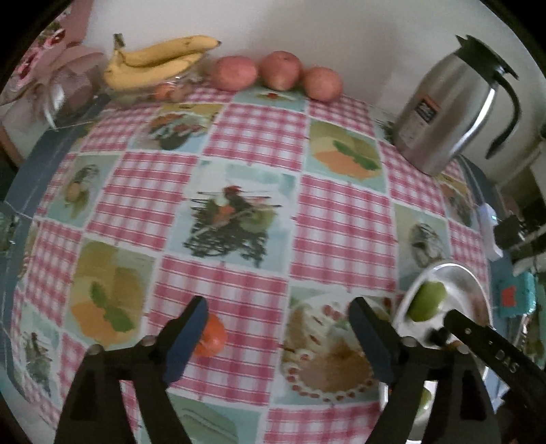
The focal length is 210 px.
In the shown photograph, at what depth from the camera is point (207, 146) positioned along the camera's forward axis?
235 millimetres

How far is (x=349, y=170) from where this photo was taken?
251 mm

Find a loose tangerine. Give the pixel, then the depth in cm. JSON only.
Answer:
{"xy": [212, 336], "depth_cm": 13.9}

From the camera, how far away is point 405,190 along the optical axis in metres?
0.257

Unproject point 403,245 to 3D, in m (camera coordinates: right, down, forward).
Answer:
(0.155, 0.006, 0.223)

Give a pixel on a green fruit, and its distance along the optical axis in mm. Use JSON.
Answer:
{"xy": [426, 301], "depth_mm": 171}

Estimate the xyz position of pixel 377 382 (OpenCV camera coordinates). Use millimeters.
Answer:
(105, 147, 162)

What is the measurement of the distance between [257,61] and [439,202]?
407mm

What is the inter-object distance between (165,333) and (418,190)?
1.135ft

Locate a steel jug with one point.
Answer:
(454, 113)

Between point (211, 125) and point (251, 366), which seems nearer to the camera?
point (251, 366)

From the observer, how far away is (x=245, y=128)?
0.834 feet

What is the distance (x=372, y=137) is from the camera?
29.3 cm

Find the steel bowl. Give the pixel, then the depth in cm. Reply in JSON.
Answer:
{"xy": [443, 269], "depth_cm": 18.8}

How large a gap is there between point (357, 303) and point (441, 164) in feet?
1.114

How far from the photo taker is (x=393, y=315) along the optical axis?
7.53 inches

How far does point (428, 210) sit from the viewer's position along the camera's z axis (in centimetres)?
25.2

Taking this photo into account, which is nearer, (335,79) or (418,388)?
(418,388)

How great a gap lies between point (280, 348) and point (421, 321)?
6.06 inches

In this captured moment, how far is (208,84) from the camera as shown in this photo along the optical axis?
29.9 centimetres
